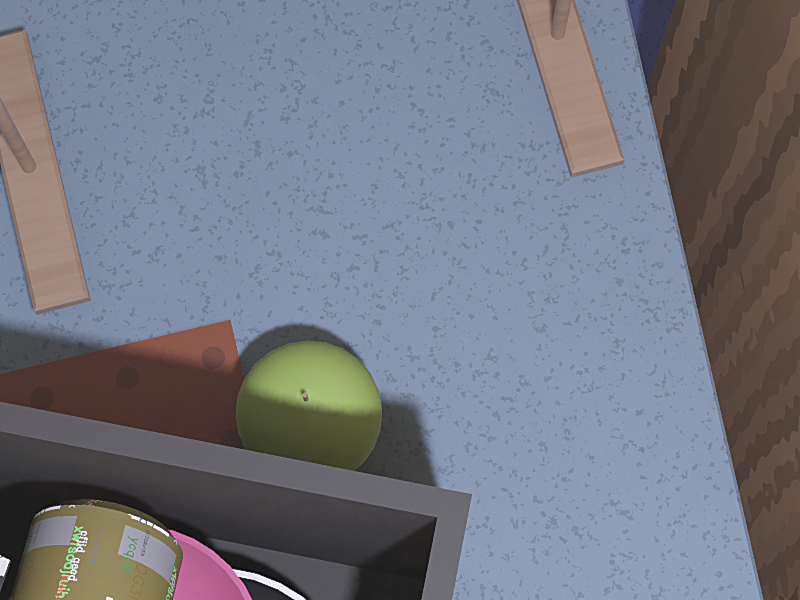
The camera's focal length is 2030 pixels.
closest to lens, the spot at column 749, row 327 or the spot at column 53, row 288 - the spot at column 53, row 288
the spot at column 356, row 450 depth from viewpoint - 40.4 in
the spot at column 139, row 152 distance from lens - 44.2 in
the spot at column 166, row 318-the spot at column 706, row 278 closer to camera - the spot at column 166, row 318
